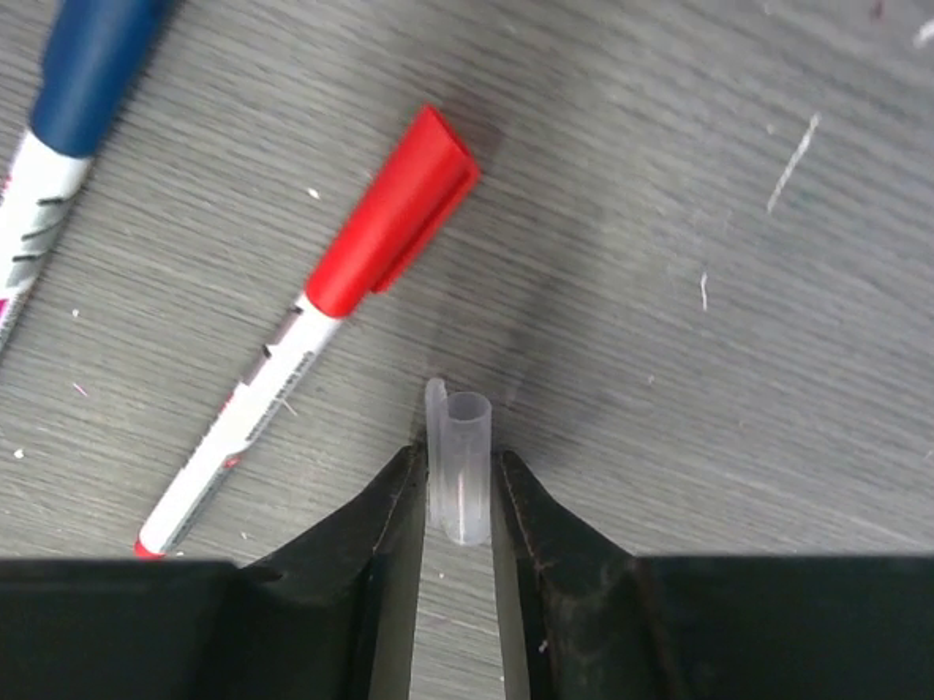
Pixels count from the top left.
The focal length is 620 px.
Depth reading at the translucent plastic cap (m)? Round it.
About 0.14 metres.

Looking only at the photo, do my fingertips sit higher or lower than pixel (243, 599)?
Higher.

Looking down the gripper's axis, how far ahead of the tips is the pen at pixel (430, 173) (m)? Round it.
About 0.01 metres.

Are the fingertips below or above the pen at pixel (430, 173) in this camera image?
Below.

